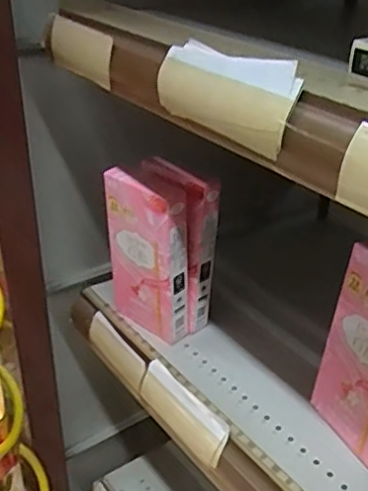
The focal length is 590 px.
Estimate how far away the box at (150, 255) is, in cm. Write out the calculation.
Endpoints: (144, 171), (149, 330)
Real size ≈ 15.4 cm
Size in the image = √((149 − 144)² + (330 − 171)²) = 159 px
Depth = focal length × real size ÷ size in the image = 590 × 15.4 ÷ 159 = 57.1 cm
